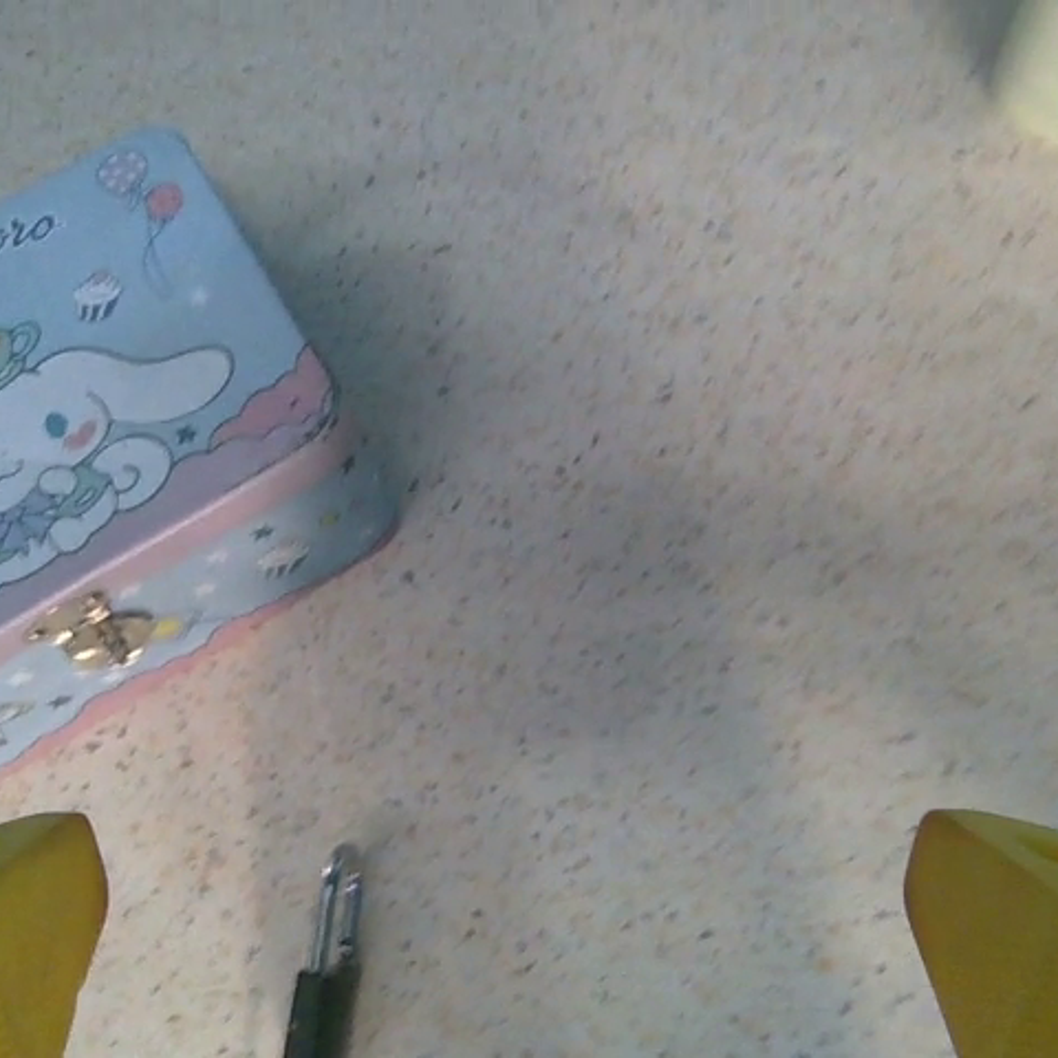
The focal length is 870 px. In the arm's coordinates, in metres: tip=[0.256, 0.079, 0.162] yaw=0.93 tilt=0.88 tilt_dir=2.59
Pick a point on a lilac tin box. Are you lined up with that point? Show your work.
Lilac tin box: pixel (73, 457)
Going straight down, the gripper lands at: (569, 895)
Gap right in the picture: about -0.115 m
Gap up in the picture: about 0.101 m
Picture right, in the arm's axes = (cos(yaw), sin(yaw)) = (cos(0.93), sin(0.93)) = (0.598, 0.802)
Picture up, in the arm's axes = (-sin(yaw), cos(yaw)) = (-0.802, 0.598)
Move = gap right * picture right + gap up * picture up = -0.115 * (0.598, 0.802) + 0.101 * (-0.802, 0.598) = (-0.150, -0.032) m
Target = tip + move = (0.256, 0.079) + (-0.150, -0.032) = (0.106, 0.047) m
Length of the move = sqrt((-0.150)^2 + (-0.032)^2) = 0.153 m
Lined up (within 0.02 m)? 0.153 >= 0.02, so no
